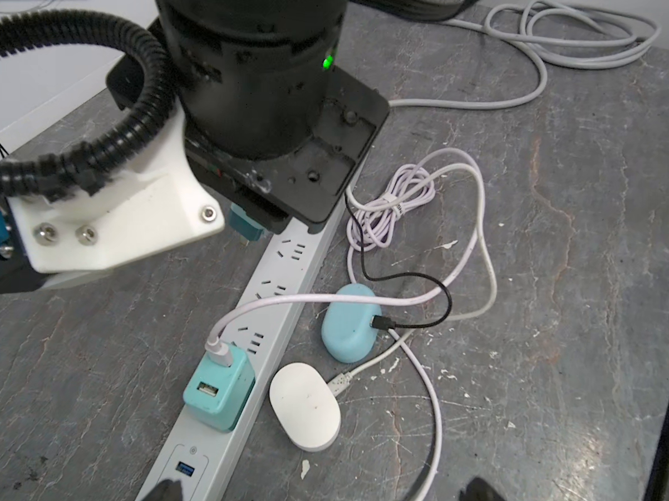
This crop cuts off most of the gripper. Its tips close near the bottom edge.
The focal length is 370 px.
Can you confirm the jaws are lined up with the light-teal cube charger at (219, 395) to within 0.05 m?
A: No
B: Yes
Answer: A
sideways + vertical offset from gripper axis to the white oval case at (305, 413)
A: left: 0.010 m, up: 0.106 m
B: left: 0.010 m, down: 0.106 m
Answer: B
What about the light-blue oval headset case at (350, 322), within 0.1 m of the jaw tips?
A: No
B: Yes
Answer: A
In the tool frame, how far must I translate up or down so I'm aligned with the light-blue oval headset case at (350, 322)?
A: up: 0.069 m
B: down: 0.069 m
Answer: B
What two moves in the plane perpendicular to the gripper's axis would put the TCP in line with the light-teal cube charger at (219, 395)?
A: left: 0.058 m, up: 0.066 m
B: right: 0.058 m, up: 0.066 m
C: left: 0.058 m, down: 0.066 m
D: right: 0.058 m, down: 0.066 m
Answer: C
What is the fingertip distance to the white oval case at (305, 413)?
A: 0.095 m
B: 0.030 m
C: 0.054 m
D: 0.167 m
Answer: D
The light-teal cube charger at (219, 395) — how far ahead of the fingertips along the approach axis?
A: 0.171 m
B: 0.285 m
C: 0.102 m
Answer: C
